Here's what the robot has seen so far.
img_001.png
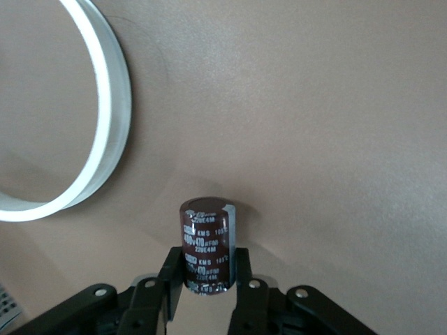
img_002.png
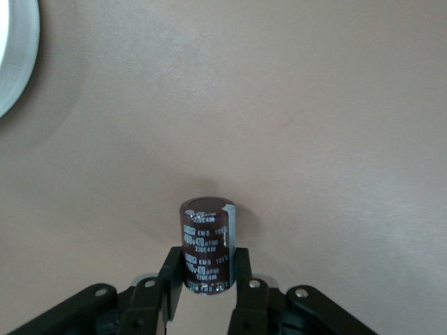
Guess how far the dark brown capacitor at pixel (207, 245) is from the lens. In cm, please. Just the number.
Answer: 13.6
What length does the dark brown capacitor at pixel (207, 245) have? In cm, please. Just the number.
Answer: 5.1
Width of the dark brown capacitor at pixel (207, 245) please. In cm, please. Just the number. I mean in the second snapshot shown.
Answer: 2.8
